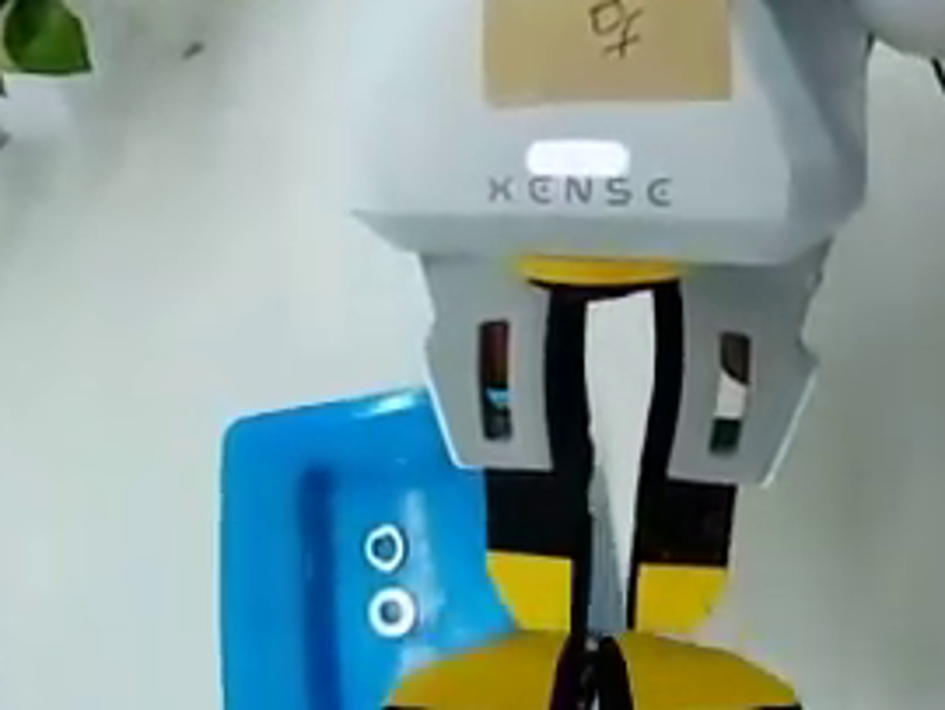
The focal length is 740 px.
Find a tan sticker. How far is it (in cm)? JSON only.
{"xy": [635, 26], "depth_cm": 7.1}
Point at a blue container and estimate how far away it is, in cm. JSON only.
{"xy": [355, 578], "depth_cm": 28.0}
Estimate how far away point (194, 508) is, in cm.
30.9
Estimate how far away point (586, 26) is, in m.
0.072
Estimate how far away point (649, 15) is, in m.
0.071
